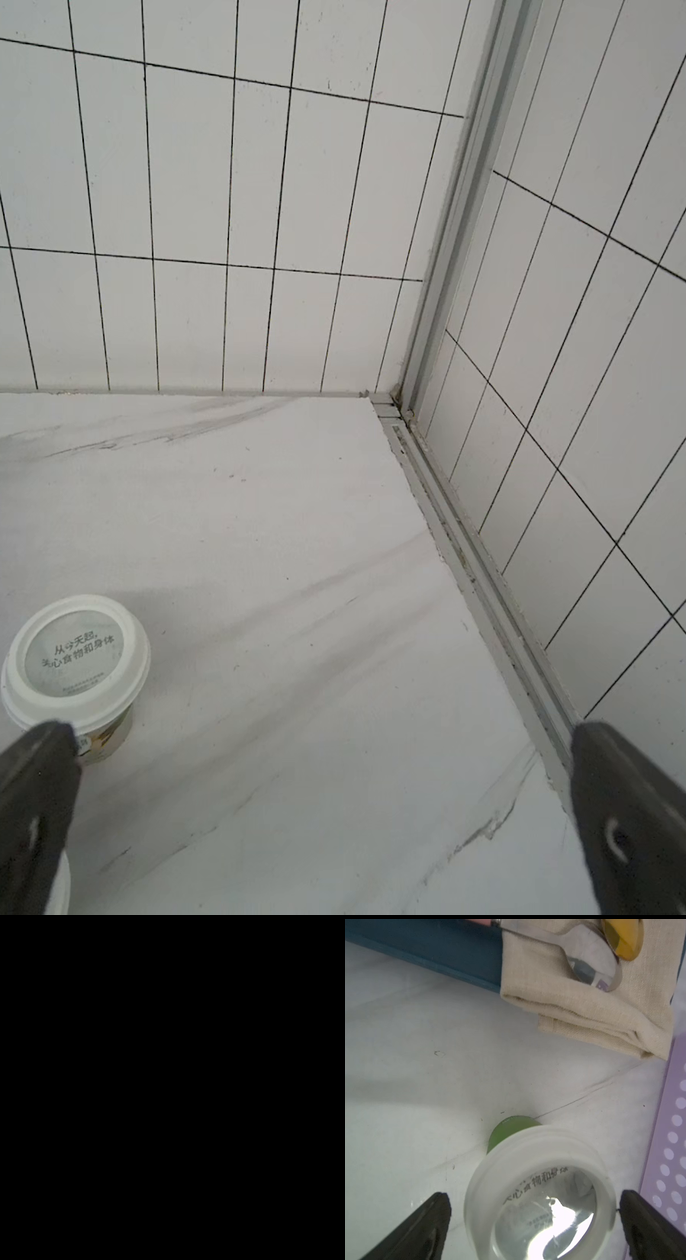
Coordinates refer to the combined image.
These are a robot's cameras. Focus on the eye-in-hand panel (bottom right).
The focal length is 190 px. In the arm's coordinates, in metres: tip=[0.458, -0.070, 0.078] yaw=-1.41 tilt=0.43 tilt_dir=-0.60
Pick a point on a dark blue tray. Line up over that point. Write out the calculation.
Dark blue tray: at (439, 951)
Where the gripper would land: (505, 1146)
Offset right in the image ~ -0.039 m
Offset up in the image ~ 0.123 m
Image right, in the arm's axes = (cos(yaw), sin(yaw)) = (cos(-1.41), sin(-1.41)) = (0.160, -0.987)
Image up, in the arm's axes = (-sin(yaw), cos(yaw)) = (0.987, 0.160)
Move = offset right * image right + offset up * image up = -0.039 * (0.160, -0.987) + 0.123 * (0.987, 0.160) = (0.115, 0.058) m
Target = tip + move = (0.458, -0.070) + (0.115, 0.058) = (0.573, -0.012) m
Length of the move = sqrt(0.115**2 + 0.058**2) = 0.129 m
Lined up before the move (within 0.02 m)? 0.129 >= 0.02, so no
